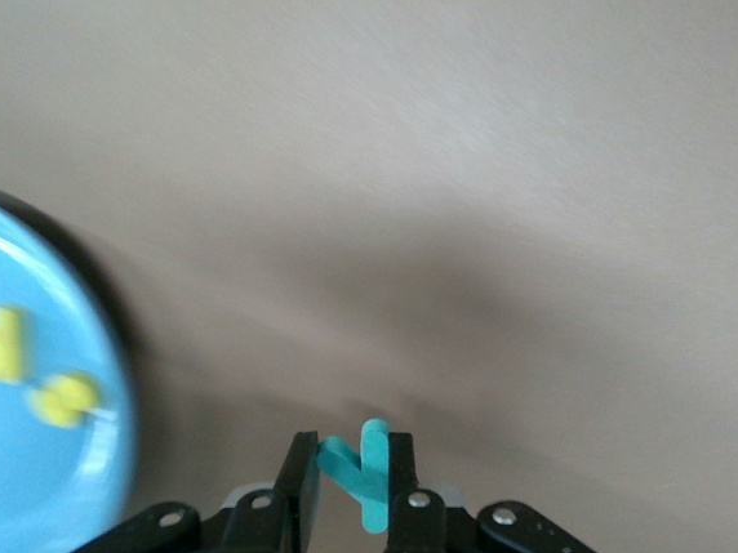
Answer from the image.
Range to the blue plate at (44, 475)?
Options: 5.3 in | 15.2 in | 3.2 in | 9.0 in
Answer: 9.0 in
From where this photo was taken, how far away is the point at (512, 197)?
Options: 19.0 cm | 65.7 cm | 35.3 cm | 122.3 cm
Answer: 19.0 cm
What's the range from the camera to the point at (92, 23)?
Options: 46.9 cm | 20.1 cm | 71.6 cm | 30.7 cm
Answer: 20.1 cm
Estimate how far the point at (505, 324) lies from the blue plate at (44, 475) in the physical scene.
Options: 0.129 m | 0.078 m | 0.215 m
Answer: 0.215 m
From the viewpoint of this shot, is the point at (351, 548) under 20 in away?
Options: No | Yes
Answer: Yes
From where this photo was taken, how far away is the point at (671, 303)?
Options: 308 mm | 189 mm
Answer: 189 mm
